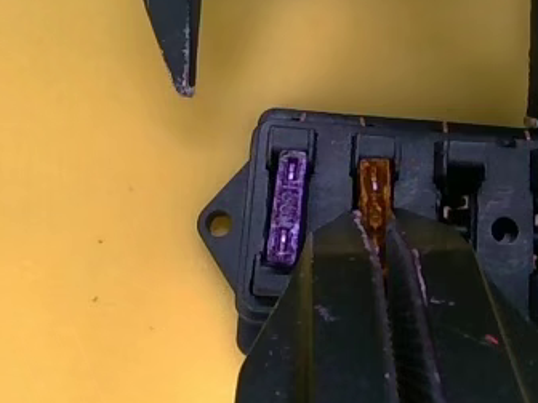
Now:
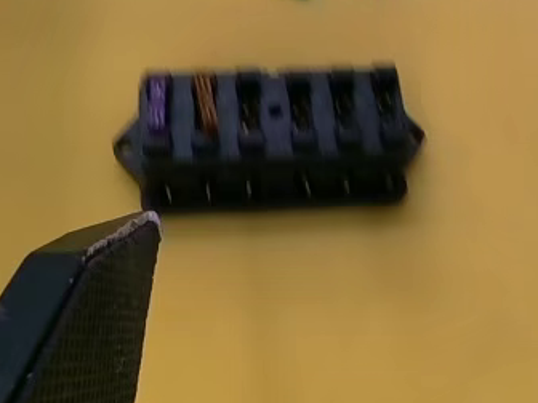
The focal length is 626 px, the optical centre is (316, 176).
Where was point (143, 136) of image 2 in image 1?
[256, 254]
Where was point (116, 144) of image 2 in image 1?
[201, 216]
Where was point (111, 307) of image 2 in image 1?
on the gripper
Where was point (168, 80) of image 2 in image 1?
[311, 145]
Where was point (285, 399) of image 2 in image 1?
out of view
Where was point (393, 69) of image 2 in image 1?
out of view
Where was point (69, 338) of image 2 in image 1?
on the gripper
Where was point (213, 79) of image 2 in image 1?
[398, 146]
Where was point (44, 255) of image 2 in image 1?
on the gripper
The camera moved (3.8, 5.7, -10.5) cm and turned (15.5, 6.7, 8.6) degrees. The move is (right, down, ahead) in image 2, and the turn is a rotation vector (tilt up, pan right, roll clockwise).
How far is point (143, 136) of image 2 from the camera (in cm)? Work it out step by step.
Same point in image 1: (256, 254)
Lens distortion: small
Without the rotation = (256, 254) rotated by (-15.5, -6.7, -8.6) degrees = (200, 454)
Disparity in y = 454 - 136 = 318 px
Pixels from centre = 454 - 176 = 278 px
Depth = (focal length * move down - pixels from centre * move ahead) / disparity = (626 * 5.7 - 278 * (-10.5)) / 318 = (3568.2 - (-2919)) / 318 = 6487.2 / 318 = 20.4 cm
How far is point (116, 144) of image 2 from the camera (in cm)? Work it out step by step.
Same point in image 1: (201, 216)
Lens distortion: small
Without the rotation = (201, 216) rotated by (-15.5, -6.7, -8.6) degrees = (135, 422)
Disparity in y = 422 - 144 = 278 px
Pixels from centre = 422 - 176 = 246 px
Depth = (focal length * move down - pixels from centre * move ahead) / disparity = (626 * 5.7 - 246 * (-10.5)) / 278 = (3568.2 - (-2583)) / 278 = 6151.2 / 278 = 22.1 cm
